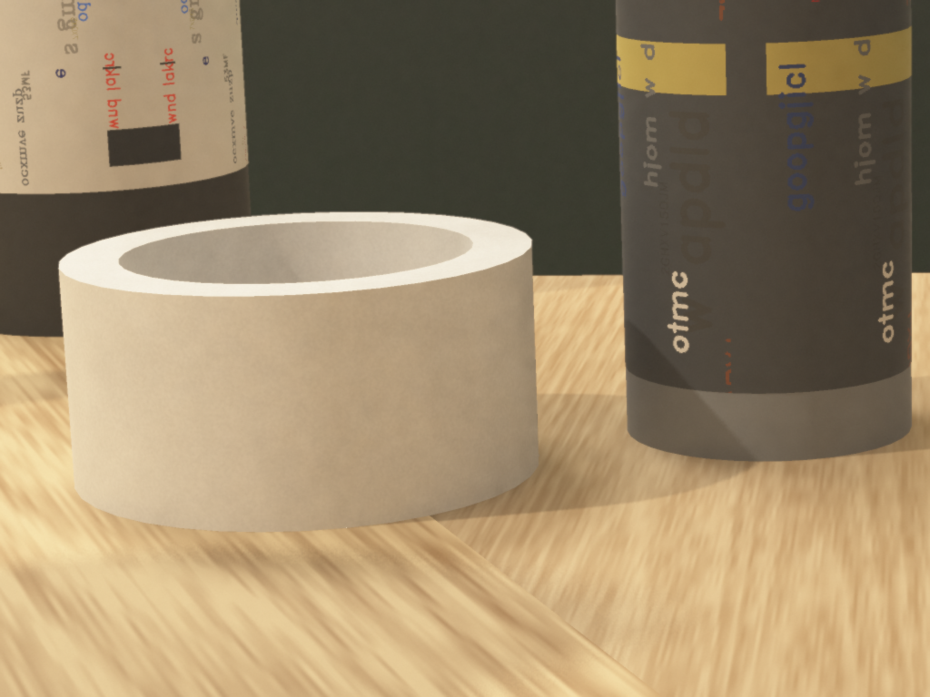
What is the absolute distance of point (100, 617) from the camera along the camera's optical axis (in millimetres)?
469

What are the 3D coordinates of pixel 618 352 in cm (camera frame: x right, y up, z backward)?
(4.0, -0.1, -67.3)

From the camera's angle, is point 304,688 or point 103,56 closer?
point 304,688

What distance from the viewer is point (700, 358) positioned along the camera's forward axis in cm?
56.0

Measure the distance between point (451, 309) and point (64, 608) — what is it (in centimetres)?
10.1

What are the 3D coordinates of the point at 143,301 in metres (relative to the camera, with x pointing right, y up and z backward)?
(-0.064, 0.009, -0.518)

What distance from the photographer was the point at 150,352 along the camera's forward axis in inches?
20.47

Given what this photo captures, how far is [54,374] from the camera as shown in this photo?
2.203ft

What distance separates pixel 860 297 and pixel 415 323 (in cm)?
10.2

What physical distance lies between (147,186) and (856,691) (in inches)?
13.64

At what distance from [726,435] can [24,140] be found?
242mm

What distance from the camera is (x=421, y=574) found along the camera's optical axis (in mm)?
487

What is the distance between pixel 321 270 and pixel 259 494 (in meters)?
0.09

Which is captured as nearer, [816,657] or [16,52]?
[816,657]

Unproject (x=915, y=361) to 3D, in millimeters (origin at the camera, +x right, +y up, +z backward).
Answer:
(112, -3, -649)

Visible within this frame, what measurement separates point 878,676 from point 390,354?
13.4 centimetres

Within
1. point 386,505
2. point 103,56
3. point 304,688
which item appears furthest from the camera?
point 103,56

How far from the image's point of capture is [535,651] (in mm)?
442

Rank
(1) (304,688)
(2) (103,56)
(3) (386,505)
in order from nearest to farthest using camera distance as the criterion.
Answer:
(1) (304,688)
(3) (386,505)
(2) (103,56)

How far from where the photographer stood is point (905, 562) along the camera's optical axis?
0.48 metres

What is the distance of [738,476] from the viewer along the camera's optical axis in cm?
54.9

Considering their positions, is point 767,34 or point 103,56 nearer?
point 767,34

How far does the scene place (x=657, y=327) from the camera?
0.57 meters
